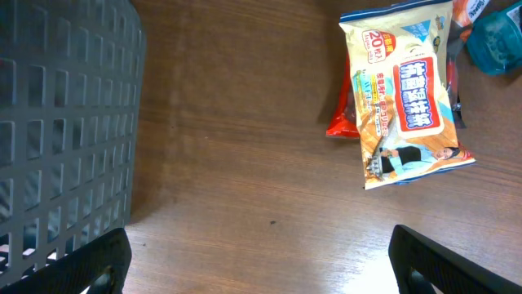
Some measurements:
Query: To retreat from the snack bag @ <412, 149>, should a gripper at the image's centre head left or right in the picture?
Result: left
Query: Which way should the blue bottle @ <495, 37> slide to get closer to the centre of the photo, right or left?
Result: left
